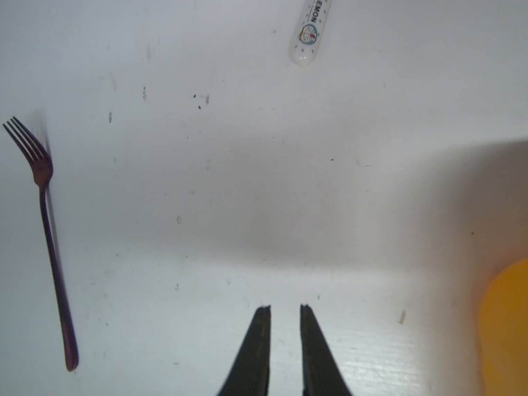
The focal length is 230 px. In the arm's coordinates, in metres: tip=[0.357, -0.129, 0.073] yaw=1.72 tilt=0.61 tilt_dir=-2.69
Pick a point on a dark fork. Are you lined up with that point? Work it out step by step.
Dark fork: pixel (33, 150)
Going straight down, the gripper lands at: (304, 275)
Gap right in the image ~ -0.264 m
Gap up in the image ~ 0.098 m
Image right, in the arm's axes = (cos(yaw), sin(yaw)) = (cos(1.72), sin(1.72)) = (-0.149, 0.989)
Image up, in the arm's axes = (-sin(yaw), cos(yaw)) = (-0.989, -0.149)
Move = gap right * image right + gap up * image up = -0.264 * (-0.149, 0.989) + 0.098 * (-0.989, -0.149) = (-0.058, -0.276) m
Goal = tip + move = (0.357, -0.129) + (-0.058, -0.276) = (0.299, -0.405) m
Length of the move = sqrt((-0.058)**2 + (-0.276)**2) = 0.282 m
Lined up (within 0.02 m)? 0.282 >= 0.02, so no
